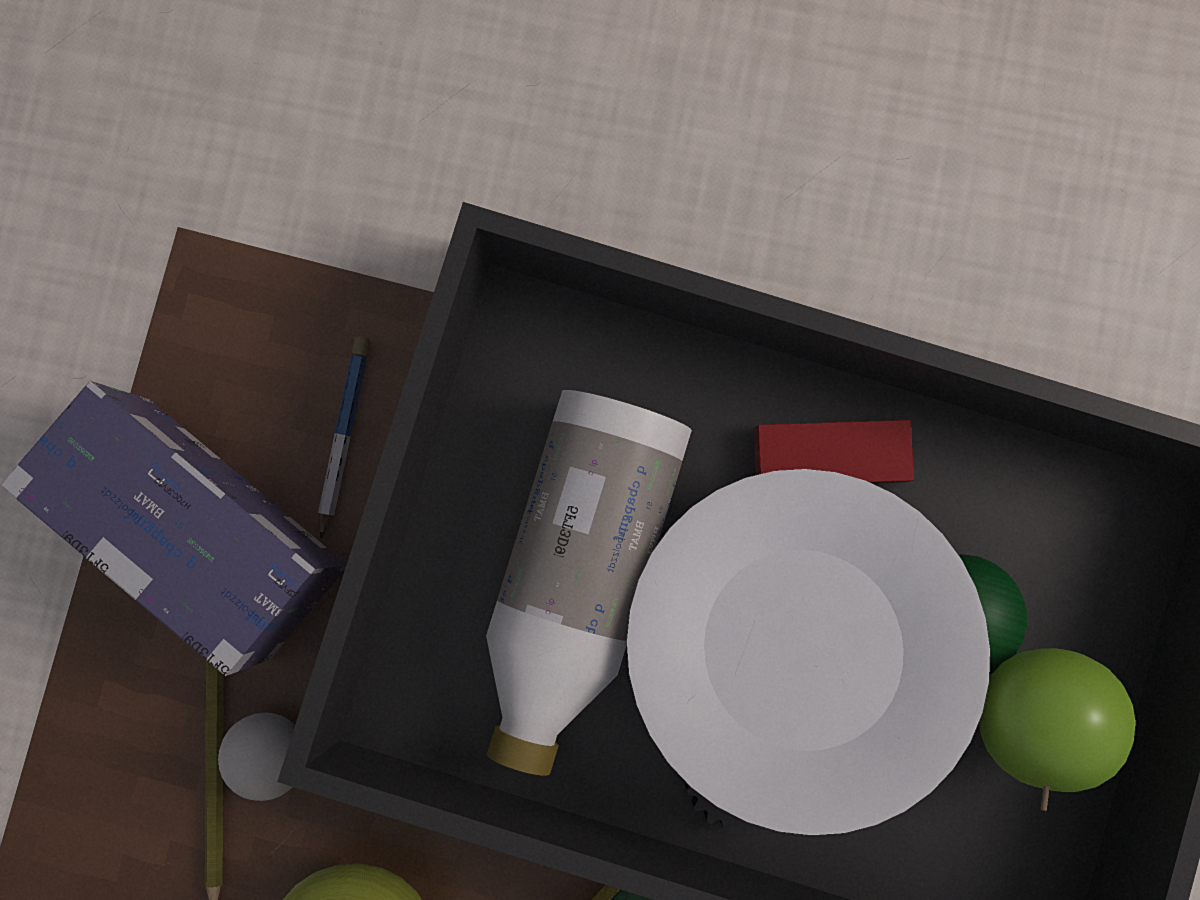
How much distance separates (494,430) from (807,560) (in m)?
0.163

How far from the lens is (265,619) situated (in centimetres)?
53.5

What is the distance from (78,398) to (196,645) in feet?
0.388

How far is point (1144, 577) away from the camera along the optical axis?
60.9cm

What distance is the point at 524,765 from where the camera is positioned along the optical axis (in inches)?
21.90

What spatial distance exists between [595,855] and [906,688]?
0.153m

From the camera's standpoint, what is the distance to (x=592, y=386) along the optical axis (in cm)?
61.5

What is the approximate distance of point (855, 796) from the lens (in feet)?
1.751

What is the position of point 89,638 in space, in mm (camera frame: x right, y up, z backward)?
(-247, -91, -608)

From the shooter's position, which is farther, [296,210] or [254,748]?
[296,210]

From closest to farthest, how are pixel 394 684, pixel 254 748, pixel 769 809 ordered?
pixel 769 809
pixel 254 748
pixel 394 684

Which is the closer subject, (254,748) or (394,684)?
(254,748)

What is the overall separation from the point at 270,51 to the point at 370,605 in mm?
283

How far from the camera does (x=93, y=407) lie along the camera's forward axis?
54.2cm

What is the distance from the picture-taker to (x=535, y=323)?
617 millimetres

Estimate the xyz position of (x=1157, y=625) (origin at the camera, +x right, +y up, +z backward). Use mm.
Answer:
(269, -85, -607)

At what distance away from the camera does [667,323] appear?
617mm
